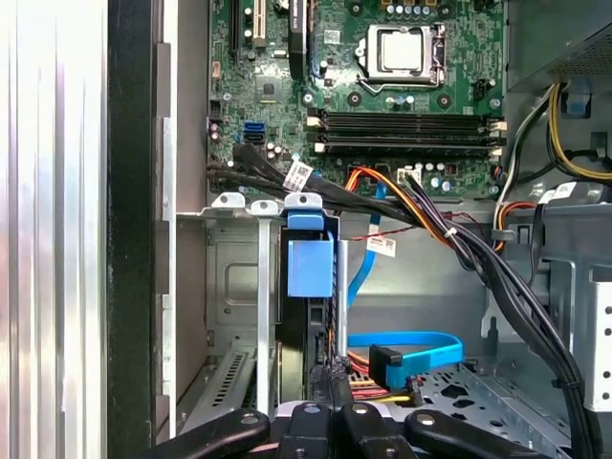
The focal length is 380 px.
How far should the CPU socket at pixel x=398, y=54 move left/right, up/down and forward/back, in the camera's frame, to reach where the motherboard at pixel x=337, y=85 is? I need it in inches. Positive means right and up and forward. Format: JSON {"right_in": -2.0, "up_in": -0.9, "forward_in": 0.2}
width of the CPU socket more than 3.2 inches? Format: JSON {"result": false}
